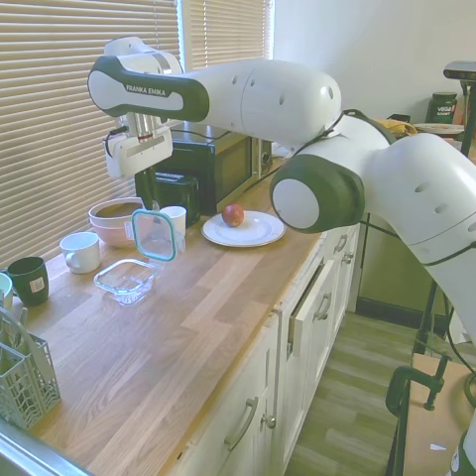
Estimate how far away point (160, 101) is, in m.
0.599
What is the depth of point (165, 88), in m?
0.582
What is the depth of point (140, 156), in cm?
82.9
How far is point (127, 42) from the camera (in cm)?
73.0
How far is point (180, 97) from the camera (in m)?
0.575
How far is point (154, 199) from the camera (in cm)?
90.2
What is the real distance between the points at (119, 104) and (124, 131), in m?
0.148
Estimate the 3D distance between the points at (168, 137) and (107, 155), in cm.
18.0
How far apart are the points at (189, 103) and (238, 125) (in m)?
0.078
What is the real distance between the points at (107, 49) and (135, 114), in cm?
12.8
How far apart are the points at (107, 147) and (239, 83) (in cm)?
32.2
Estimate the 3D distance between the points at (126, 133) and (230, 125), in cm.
29.3
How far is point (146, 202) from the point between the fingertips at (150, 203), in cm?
1.1
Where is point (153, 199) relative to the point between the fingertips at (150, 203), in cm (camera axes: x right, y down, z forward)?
0.8, -0.8, -1.2
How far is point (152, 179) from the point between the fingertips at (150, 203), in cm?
5.8
